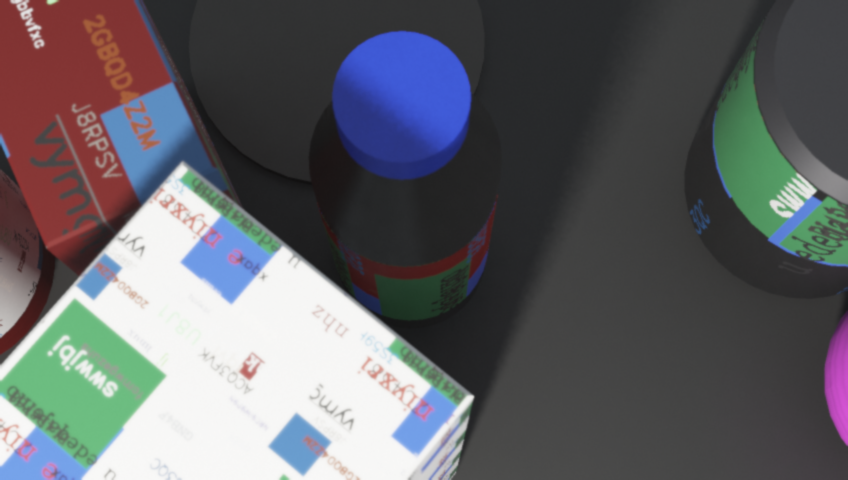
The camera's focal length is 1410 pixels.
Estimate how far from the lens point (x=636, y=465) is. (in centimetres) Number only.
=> 43.9
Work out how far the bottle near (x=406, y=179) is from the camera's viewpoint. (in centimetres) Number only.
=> 32.0
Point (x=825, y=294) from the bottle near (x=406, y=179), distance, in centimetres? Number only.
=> 18.0
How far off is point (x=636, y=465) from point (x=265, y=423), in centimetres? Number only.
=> 21.3
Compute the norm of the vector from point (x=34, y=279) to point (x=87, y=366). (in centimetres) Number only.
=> 19.0
